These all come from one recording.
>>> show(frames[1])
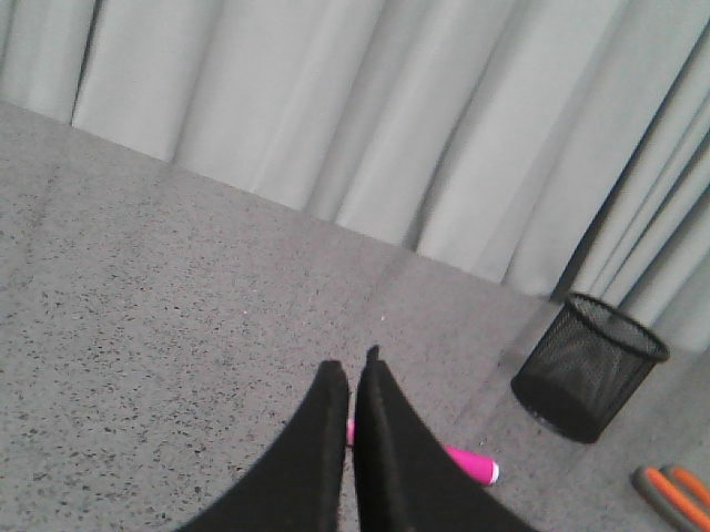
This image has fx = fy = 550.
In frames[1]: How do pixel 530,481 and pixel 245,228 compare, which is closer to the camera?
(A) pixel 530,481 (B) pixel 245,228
(A)

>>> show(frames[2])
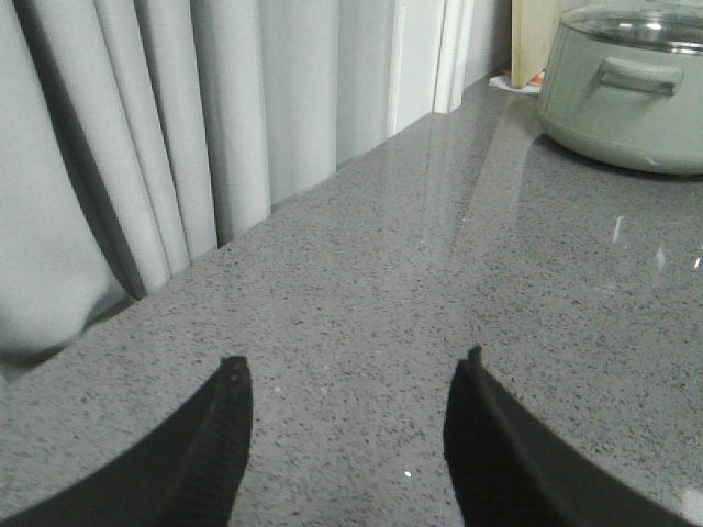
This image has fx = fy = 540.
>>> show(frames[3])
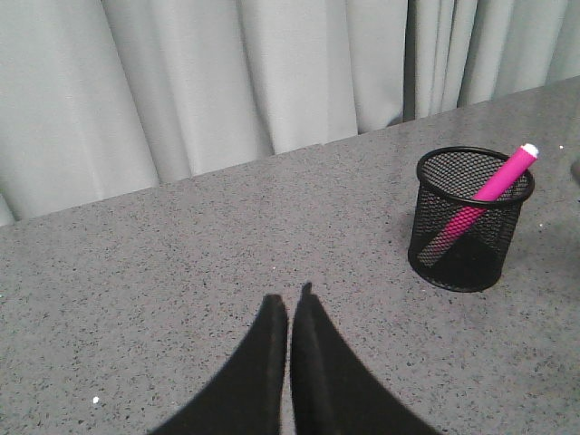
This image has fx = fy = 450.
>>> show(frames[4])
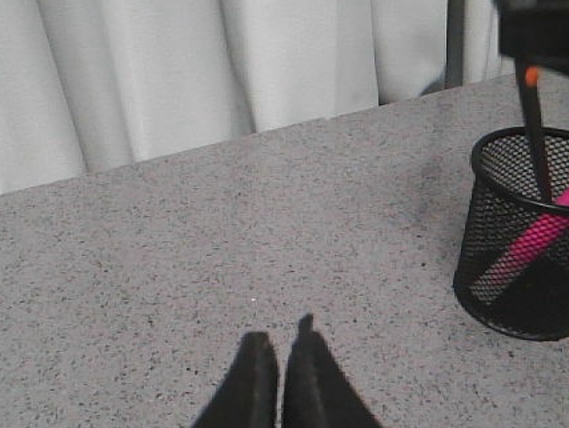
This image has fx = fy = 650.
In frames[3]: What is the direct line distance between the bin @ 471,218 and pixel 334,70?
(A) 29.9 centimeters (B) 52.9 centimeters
(A)

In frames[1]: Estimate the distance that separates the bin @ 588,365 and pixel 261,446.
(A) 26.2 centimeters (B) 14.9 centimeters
(A)

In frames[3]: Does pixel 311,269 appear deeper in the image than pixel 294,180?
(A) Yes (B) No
(B)

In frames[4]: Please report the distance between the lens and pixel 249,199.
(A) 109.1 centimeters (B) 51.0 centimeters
(B)

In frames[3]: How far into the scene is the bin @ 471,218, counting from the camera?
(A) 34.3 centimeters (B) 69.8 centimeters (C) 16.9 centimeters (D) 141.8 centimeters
(A)

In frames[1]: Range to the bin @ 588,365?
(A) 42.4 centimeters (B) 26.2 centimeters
(A)

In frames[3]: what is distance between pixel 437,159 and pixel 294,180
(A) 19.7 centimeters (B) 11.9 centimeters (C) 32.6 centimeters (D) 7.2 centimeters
(A)

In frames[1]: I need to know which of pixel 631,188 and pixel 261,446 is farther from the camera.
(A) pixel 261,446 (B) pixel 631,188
(B)

